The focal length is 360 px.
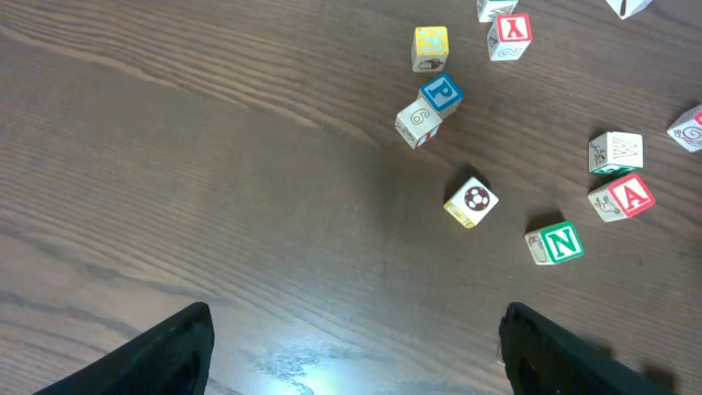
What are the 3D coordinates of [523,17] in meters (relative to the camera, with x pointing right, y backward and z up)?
(0.163, -0.338, 0.173)

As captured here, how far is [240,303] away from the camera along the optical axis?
1.057 feet

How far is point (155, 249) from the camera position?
33.6 centimetres

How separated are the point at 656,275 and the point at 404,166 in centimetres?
24.4

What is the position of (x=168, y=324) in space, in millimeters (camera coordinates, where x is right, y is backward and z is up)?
(-41, -79, -28)

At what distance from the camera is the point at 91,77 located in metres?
0.378

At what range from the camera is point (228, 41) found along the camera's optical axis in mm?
380

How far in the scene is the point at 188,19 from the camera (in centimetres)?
38.8

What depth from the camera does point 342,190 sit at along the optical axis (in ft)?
1.117

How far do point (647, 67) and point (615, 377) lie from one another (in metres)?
0.419

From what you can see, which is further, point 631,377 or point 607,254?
point 607,254

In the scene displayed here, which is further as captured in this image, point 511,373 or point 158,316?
point 158,316

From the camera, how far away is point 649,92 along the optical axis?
13.75 inches

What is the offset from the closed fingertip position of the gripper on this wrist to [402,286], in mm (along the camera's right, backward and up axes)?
(45, -225, -46)

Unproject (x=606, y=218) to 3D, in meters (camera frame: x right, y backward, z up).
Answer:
(0.231, -0.323, -0.019)

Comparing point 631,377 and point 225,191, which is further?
point 225,191

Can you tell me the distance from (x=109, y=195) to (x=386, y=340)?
0.301 metres

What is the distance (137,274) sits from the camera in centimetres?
33.2

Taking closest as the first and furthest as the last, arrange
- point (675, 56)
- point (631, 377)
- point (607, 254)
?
point (631, 377)
point (607, 254)
point (675, 56)

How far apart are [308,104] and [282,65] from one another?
2.12 inches

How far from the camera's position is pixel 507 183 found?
0.336m

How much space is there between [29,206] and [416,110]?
1.280ft

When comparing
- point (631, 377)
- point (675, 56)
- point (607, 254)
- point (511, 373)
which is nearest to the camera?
point (631, 377)

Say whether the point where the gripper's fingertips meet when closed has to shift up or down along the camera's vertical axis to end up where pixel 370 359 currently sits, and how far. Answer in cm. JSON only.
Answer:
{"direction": "down", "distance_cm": 10.7}

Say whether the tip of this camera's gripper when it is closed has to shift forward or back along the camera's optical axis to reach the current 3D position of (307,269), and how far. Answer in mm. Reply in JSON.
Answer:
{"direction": "forward", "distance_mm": 231}

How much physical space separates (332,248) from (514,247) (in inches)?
6.54

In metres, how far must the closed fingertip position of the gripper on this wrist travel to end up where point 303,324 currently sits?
0.239
